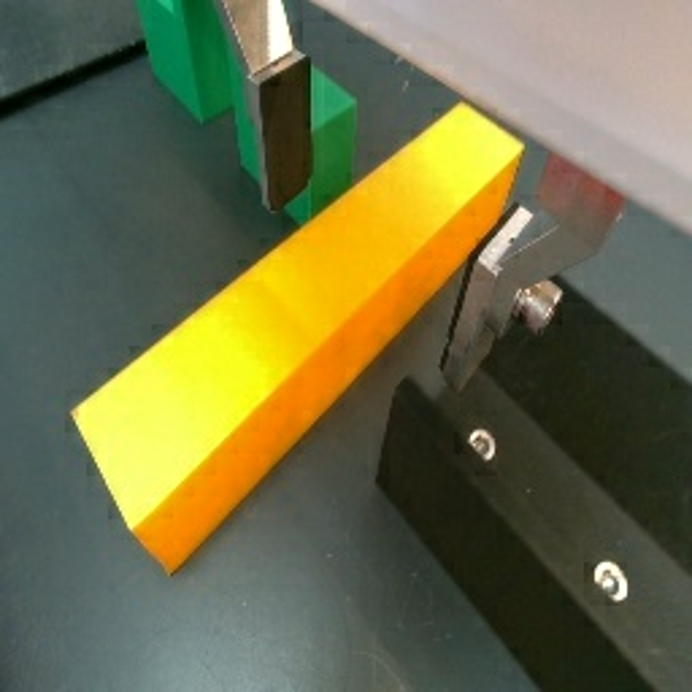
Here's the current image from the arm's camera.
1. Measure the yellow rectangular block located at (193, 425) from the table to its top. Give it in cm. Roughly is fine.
4 cm
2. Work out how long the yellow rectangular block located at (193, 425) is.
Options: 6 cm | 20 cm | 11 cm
20 cm
